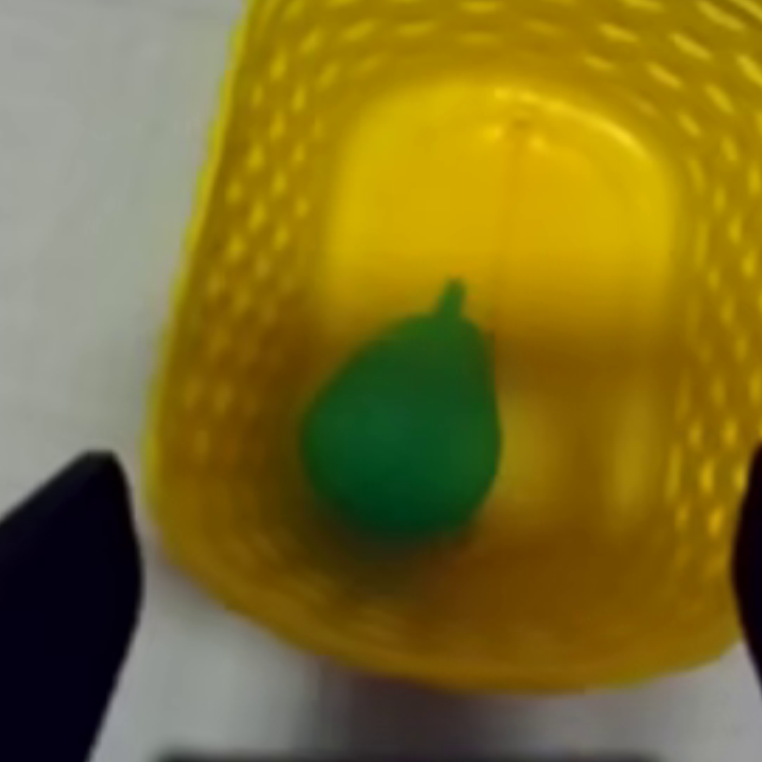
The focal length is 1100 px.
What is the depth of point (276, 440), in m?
0.337
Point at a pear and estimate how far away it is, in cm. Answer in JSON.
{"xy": [406, 428], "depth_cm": 31.8}
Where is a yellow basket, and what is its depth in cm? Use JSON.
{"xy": [223, 274], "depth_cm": 30.4}
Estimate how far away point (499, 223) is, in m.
0.385
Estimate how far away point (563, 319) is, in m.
0.379
